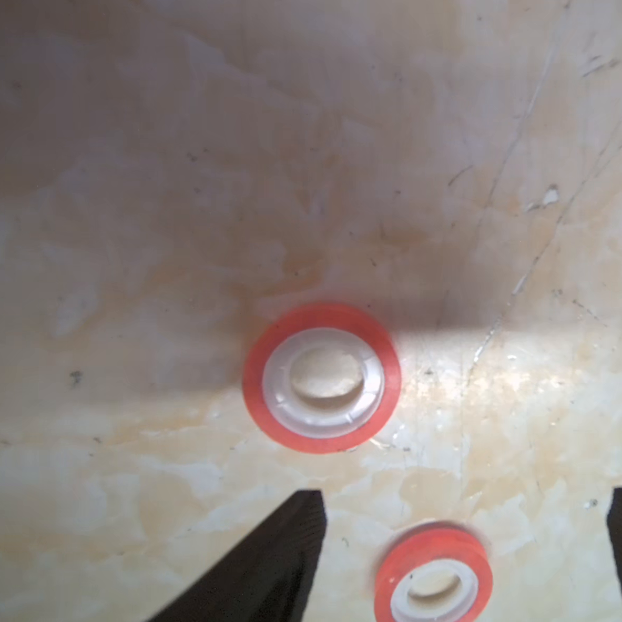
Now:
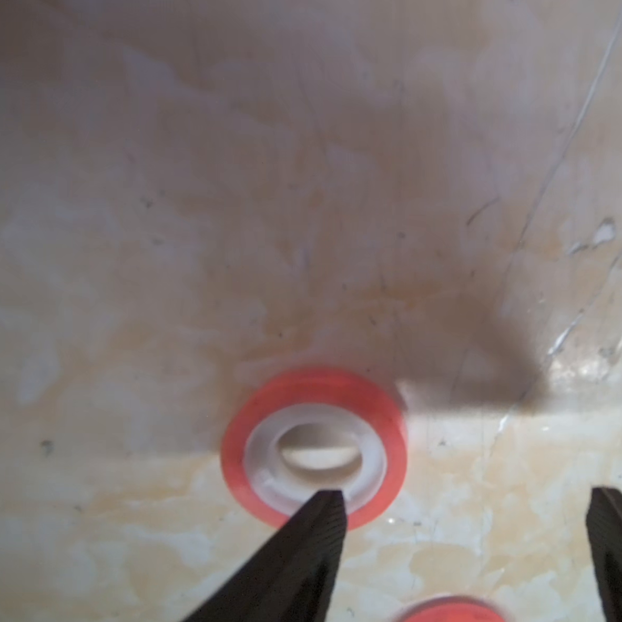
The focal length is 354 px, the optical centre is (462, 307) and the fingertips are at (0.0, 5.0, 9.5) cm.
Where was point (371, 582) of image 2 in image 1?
[365, 509]
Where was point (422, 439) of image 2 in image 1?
[411, 368]
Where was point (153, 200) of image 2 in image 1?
[197, 156]
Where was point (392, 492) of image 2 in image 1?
[388, 412]
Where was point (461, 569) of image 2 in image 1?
[444, 494]
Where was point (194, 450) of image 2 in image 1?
[213, 380]
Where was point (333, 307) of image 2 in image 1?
[341, 250]
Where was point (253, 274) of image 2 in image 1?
[276, 220]
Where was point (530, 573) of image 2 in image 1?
[503, 496]
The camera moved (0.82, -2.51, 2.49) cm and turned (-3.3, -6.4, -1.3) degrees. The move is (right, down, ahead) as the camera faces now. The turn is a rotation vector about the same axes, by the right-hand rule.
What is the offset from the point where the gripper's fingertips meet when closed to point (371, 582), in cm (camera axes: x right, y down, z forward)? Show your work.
Same point in image 1: (365, 509)
Lens distortion: small
With the camera's turn undone = (365, 509) rotated by (3.3, 6.4, 1.3) degrees = (405, 477)
Disparity in y = 477 - 582 = -105 px
Pixels from centre = 477 - 307 = 170 px
Depth = (focal length * move down - pixels from centre * move ahead) / disparity = (354 * (-2.51) - 170 * 2.49) / (-105) = (-888.54 - 423.3) / (-105) = -1311.84 / (-105) = 12.5 cm
Right of the camera: about -3.2 cm
Down from the camera: about 9.1 cm
From the fingertips = (right, down, depth) - fingertips = (-3.2, 9.1, 12.5) - (0.0, 5.0, 9.5) = (-3.2, 4.1, 3.0) cm
Would the fingertips close on that exact spot? no
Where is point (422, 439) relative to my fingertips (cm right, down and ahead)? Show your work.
Same point in image 1: (411, 368)
Lens distortion: small
With the camera's turn undone = (411, 368) rotated by (3.3, 6.4, 1.3) degrees = (450, 346)
Disparity in y = 346 - 439 = -93 px
Pixels from centre = 346 - 307 = 39 px
Depth = (focal length * move down - pixels from centre * move ahead) / disparity = (354 * (-2.51) - 39 * 2.49) / (-93) = (-888.54 - 97.11) / (-93) = -985.65 / (-93) = 10.6 cm
Right of the camera: about -1.2 cm
Down from the camera: about 3.7 cm
From the fingertips = (right, down, depth) - fingertips = (-1.2, 3.7, 10.6) - (0.0, 5.0, 9.5) = (-1.2, -1.3, 1.1) cm
Would the fingertips close on that exact spot? no
